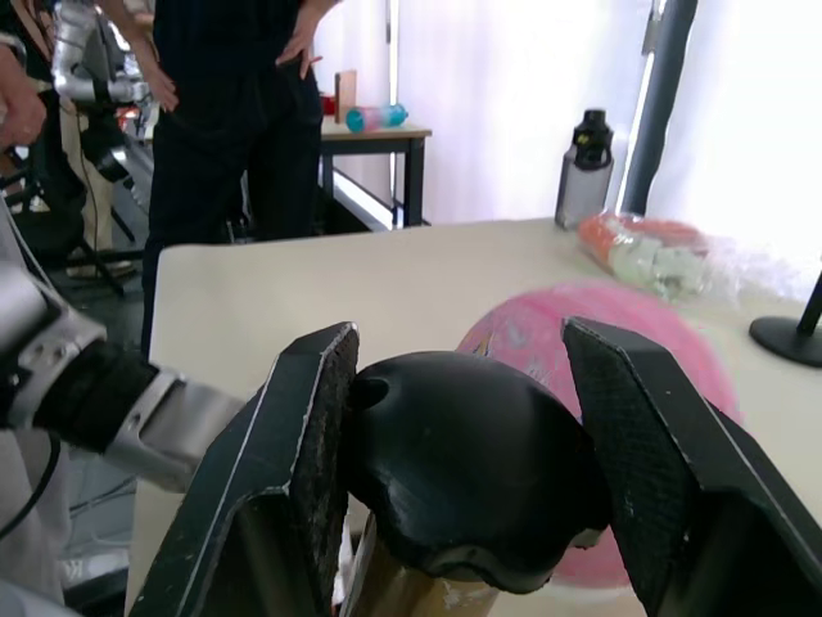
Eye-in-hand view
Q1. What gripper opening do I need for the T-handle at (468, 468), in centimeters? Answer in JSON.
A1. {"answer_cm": 4.1}

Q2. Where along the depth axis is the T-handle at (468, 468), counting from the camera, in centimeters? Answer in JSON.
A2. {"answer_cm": 7.0}

